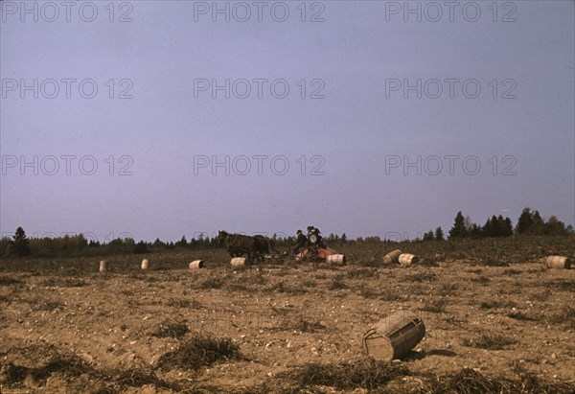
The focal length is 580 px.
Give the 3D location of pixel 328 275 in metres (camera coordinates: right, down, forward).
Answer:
(1.47, 2.84, 20.86)

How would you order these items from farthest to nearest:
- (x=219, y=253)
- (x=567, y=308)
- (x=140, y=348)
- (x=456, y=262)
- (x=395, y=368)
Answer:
(x=219, y=253) > (x=456, y=262) > (x=567, y=308) > (x=140, y=348) > (x=395, y=368)

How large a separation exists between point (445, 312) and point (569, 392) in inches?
216

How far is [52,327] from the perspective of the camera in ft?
38.3

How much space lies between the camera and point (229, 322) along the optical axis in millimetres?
11383

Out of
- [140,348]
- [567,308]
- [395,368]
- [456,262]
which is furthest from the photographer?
[456,262]

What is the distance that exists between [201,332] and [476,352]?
479 cm

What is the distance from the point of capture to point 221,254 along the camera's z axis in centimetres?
4178

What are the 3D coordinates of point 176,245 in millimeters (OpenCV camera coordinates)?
(-13271, 5860, 69250)

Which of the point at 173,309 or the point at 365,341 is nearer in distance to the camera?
the point at 365,341

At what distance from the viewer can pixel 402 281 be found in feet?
61.1

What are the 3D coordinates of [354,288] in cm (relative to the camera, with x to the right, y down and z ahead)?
(190, 260, 1647)

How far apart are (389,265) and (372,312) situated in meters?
13.5

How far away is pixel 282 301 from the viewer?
563 inches

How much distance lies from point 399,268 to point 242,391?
55.8 feet

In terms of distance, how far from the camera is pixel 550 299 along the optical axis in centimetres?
1410

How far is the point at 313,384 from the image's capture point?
23.8 ft

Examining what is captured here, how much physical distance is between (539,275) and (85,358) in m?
15.9

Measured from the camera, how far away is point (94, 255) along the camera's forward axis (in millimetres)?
58250

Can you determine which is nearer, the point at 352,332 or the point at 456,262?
the point at 352,332

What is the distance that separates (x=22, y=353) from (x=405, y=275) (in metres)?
13.6

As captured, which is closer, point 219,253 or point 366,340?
point 366,340

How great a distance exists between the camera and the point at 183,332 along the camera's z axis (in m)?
10.1
